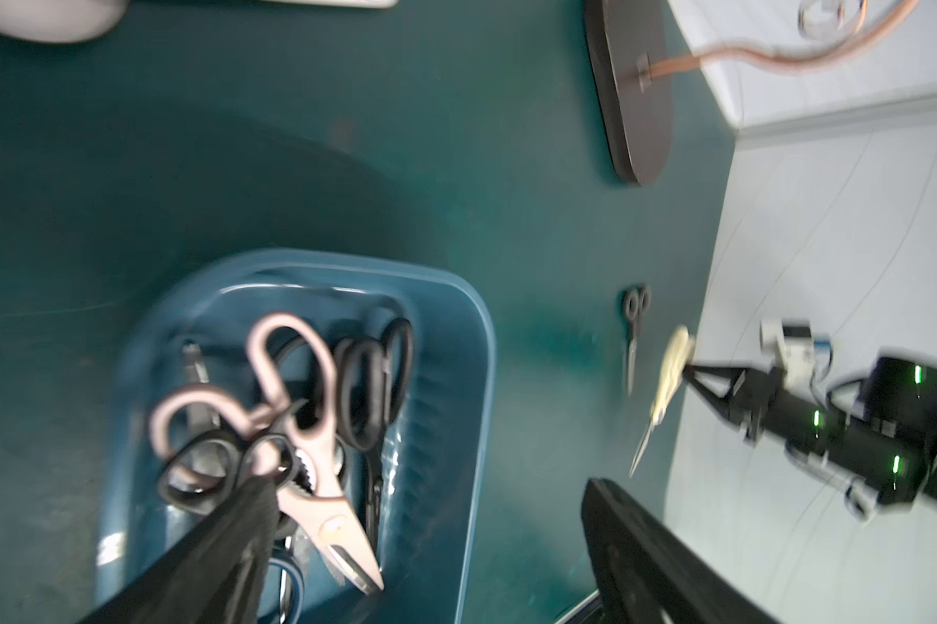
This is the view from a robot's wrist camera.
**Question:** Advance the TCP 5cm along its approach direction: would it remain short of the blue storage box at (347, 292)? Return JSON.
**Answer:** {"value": true}

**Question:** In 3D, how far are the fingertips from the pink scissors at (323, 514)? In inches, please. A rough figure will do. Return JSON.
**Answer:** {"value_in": 5}

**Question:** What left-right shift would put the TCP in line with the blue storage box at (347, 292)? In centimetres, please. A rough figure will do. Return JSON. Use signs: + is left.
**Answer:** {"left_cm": 5}

